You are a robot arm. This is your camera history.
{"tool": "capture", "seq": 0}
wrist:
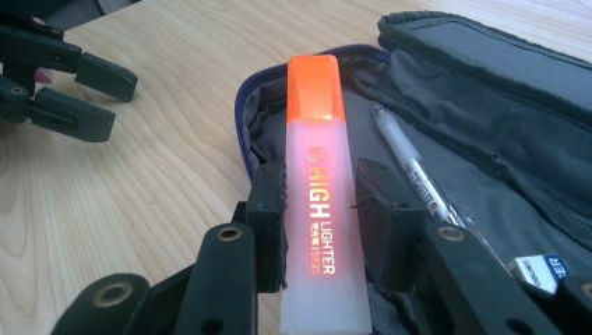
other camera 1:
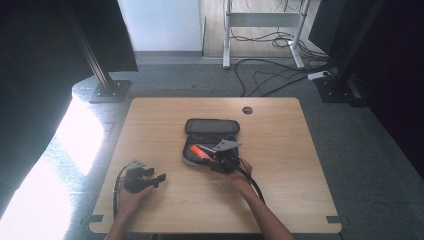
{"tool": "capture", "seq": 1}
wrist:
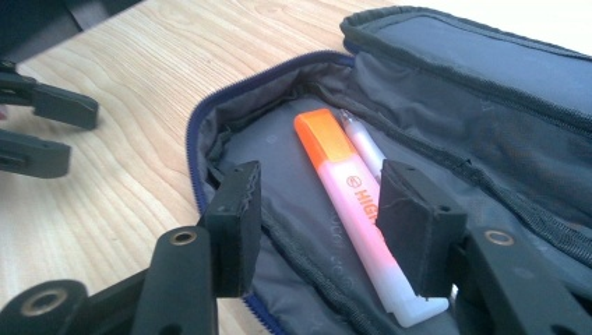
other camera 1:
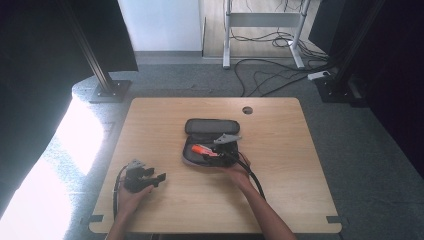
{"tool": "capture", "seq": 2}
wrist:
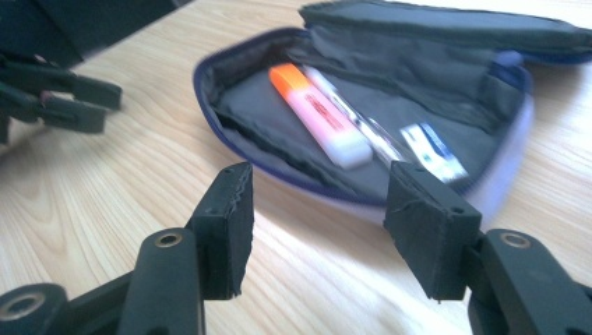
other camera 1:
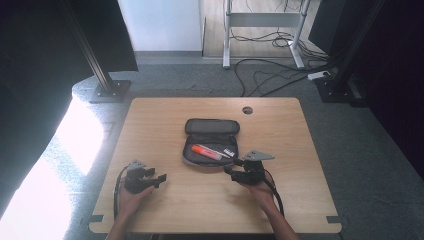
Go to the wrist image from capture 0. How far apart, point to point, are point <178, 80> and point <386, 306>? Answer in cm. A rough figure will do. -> roughly 24cm
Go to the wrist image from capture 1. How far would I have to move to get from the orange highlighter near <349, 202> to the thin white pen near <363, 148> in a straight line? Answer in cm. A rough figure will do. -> roughly 4cm
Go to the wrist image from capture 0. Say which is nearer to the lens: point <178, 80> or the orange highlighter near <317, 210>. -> the orange highlighter near <317, 210>
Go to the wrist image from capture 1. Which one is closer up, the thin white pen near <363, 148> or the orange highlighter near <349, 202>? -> the orange highlighter
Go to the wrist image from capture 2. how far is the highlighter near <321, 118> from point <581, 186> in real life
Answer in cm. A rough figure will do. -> roughly 14cm
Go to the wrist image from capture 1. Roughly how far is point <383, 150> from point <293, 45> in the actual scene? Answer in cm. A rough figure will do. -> roughly 14cm
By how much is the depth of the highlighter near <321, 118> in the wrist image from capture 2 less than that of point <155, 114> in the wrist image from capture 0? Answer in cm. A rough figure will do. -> 3cm
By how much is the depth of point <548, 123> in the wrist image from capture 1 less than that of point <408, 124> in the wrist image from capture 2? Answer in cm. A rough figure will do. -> 6cm
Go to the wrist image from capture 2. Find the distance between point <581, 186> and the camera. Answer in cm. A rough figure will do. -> roughly 15cm
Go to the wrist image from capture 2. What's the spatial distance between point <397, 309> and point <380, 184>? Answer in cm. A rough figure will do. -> roughly 6cm
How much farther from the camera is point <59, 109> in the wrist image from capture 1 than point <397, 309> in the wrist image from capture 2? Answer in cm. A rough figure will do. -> 9cm
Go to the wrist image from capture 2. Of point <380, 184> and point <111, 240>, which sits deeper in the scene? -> point <111, 240>
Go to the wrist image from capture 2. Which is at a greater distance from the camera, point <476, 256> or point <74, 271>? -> point <74, 271>
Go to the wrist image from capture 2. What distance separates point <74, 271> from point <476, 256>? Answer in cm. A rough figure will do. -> roughly 22cm
